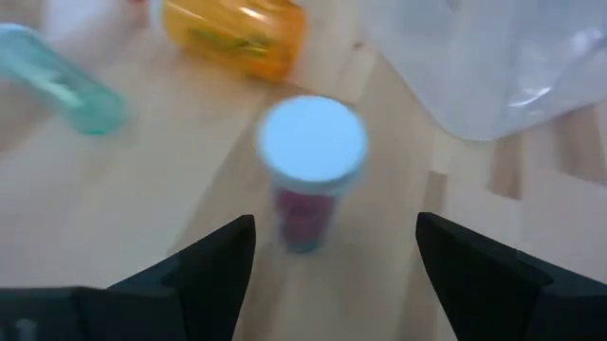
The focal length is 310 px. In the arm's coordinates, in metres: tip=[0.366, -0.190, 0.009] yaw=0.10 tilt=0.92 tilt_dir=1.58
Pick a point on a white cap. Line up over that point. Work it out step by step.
White cap: at (310, 133)
Where the gripper would land: (334, 227)
Error right in the picture ≈ -0.015 m
Error up in the picture ≈ 0.005 m
Picture right, in the arm's axes = (cos(yaw), sin(yaw)) = (cos(0.10), sin(0.10)) = (0.995, 0.100)
Picture up, in the arm's axes = (-sin(yaw), cos(yaw)) = (-0.100, 0.995)
Move = error right · picture right + error up · picture up = -0.015 · (0.995, 0.100) + 0.005 · (-0.100, 0.995) = (-0.015, 0.003) m
Target = tip + move = (0.366, -0.190) + (-0.015, 0.003) = (0.351, -0.187) m
Distance to move = √((-0.015)² + 0.003²) = 0.015 m
Already lined up (within 0.02 m)? 0.015 < 0.02, so yes
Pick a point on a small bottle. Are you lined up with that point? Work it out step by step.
Small bottle: at (245, 32)
Where the gripper would land: (334, 227)
Error right in the picture ≈ -0.040 m
Error up in the picture ≈ 0.089 m
Picture right, in the arm's axes = (cos(yaw), sin(yaw)) = (cos(0.10), sin(0.10)) = (0.995, 0.100)
Picture up, in the arm's axes = (-sin(yaw), cos(yaw)) = (-0.100, 0.995)
Move = error right · picture right + error up · picture up = -0.040 · (0.995, 0.100) + 0.089 · (-0.100, 0.995) = (-0.049, 0.085) m
Target = tip + move = (0.366, -0.190) + (-0.049, 0.085) = (0.317, -0.105) m
Distance to move = √((-0.049)² + 0.085²) = 0.098 m
Lined up (within 0.02 m)? 0.098 ≥ 0.02, so no
